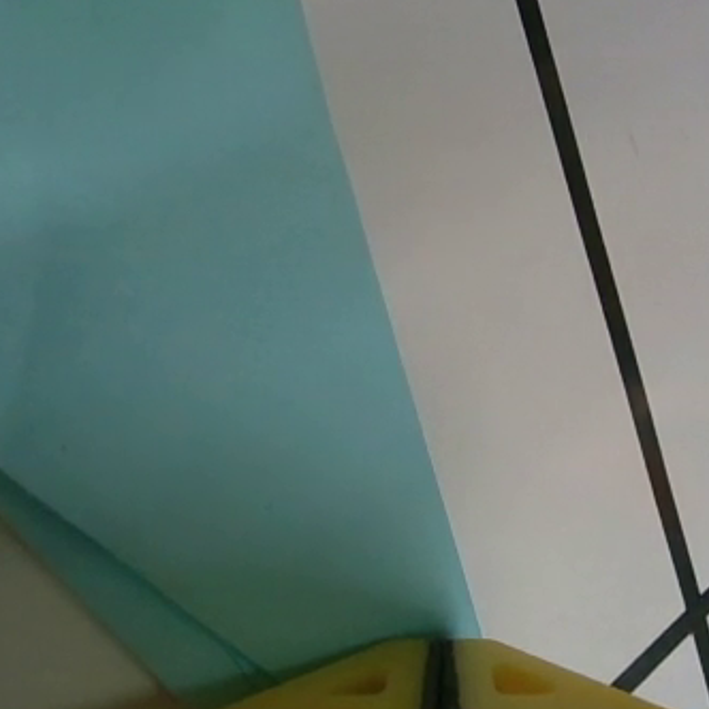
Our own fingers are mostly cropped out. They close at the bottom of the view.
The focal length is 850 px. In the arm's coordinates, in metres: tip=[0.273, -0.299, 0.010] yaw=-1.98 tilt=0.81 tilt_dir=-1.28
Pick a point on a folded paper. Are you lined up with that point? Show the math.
Folded paper: at (69, 280)
Where the gripper would land if lowered straight down: (422, 670)
Error right in the image ≈ -0.039 m
Error up in the image ≈ 0.041 m
Image right, in the arm's axes = (cos(yaw), sin(yaw)) = (cos(-1.98), sin(-1.98)) = (-0.398, -0.917)
Image up, in the arm's axes = (-sin(yaw), cos(yaw)) = (0.917, -0.398)
Move = error right · image right + error up · image up = -0.039 · (-0.398, -0.917) + 0.041 · (0.917, -0.398) = (0.053, 0.019) m
New position = tip + move = (0.273, -0.299) + (0.053, 0.019) = (0.326, -0.280) m
Length of the move = √(0.053² + 0.019²) = 0.056 m
Lined up (within 0.02 m)? 0.056 ≥ 0.02, so no
